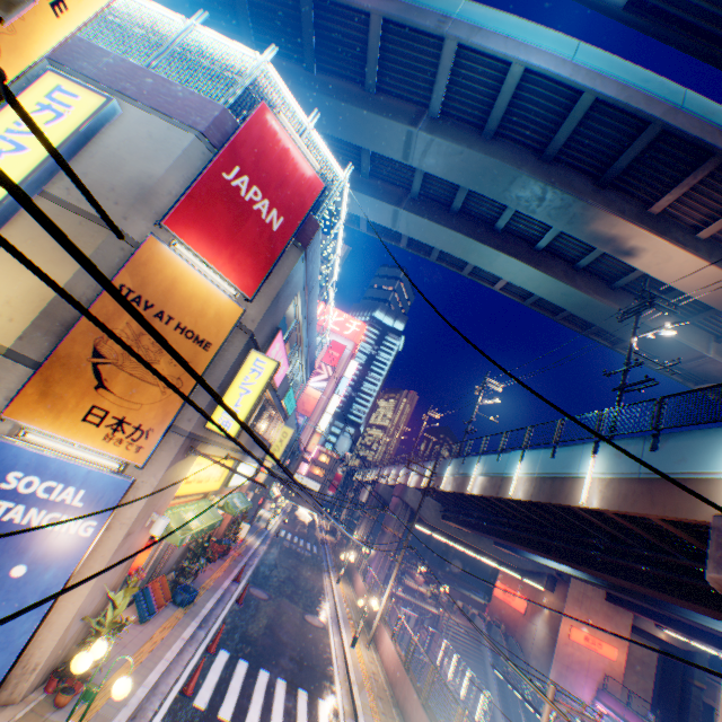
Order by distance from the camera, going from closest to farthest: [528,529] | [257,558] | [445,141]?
[445,141] → [528,529] → [257,558]

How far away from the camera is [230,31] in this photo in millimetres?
19609

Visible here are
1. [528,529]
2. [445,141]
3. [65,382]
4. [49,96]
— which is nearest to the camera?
[65,382]

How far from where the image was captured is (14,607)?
21.8 feet

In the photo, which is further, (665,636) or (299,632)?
(665,636)

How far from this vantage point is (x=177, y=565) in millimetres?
15508

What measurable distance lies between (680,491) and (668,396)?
3.12 metres

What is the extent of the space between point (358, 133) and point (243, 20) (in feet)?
25.7

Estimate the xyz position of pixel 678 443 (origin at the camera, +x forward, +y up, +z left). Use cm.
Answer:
(1056, -243, -929)

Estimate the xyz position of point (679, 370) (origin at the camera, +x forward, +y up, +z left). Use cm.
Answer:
(2712, -72, -2395)

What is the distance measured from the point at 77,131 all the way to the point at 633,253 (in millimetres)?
23143

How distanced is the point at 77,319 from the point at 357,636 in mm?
18362

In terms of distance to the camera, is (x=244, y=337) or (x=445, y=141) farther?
(x=445, y=141)

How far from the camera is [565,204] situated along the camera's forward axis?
1816cm

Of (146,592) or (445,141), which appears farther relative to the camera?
(445,141)

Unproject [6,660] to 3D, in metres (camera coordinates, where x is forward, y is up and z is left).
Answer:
(6.65, -5.52, 6.54)

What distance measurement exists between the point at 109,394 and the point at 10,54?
542 centimetres

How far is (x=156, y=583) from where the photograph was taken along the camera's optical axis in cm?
1273

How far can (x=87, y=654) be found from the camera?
5.89 m

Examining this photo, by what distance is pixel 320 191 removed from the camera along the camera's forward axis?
1077 centimetres

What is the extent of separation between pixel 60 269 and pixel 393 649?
19.3 meters

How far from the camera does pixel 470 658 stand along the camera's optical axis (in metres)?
32.3

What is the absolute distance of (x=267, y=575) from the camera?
72.5 ft
